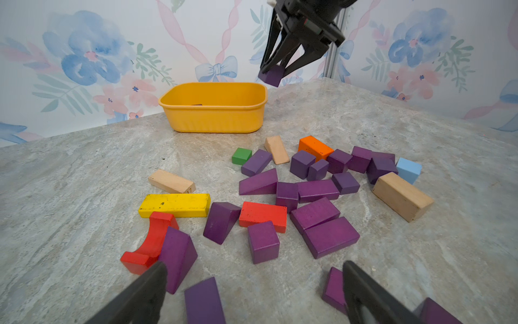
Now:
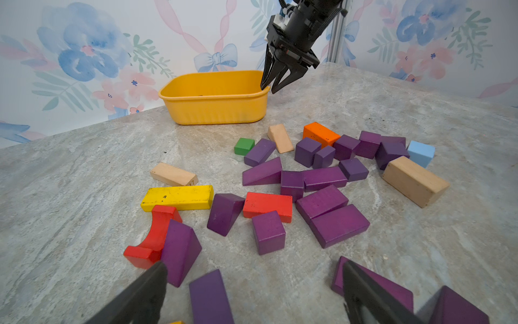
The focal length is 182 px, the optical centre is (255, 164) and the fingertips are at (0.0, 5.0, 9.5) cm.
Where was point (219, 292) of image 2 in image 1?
[214, 299]
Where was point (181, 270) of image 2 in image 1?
[176, 277]
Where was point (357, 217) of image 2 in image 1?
[348, 229]
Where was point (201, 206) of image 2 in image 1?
[198, 214]
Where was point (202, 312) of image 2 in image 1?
[197, 319]
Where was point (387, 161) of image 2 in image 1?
[377, 176]
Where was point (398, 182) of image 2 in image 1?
[387, 197]
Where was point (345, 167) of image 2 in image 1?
[338, 180]
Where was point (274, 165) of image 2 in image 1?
[270, 176]
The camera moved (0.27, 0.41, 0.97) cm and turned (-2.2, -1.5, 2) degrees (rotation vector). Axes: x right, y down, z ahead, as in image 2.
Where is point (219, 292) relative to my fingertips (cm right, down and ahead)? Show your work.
Same point in image 1: (214, 299)
Lens distortion: small
Without the rotation = (214, 299) rotated by (2.2, 1.5, -2) degrees = (224, 289)
Disparity in x = 224 - 219 = 5 px, too small to triangulate
Depth ≈ 15.9 cm
Right of the camera ≈ -3.1 cm
Down from the camera ≈ 10.5 cm
From the fingertips = (right, down, depth) - fingertips = (-3.1, 10.5, 15.9) - (0.0, 5.0, 9.5) = (-3.1, 5.5, 6.4) cm
If I closed now, would that point be between the fingertips? no
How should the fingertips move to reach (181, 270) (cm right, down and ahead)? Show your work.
Same point in image 1: (176, 277)
Lens distortion: small
Without the rotation = (176, 277) rotated by (2.2, 1.5, -2) degrees = (187, 269)
Disparity in x = 187 - 181 = 6 px, too small to triangulate
Depth ≈ 17.8 cm
Right of the camera ≈ -7.3 cm
Down from the camera ≈ 9.7 cm
From the fingertips = (right, down, depth) - fingertips = (-7.3, 9.7, 17.8) - (0.0, 5.0, 9.5) = (-7.3, 4.7, 8.3) cm
If I closed now, would that point be between the fingertips? no
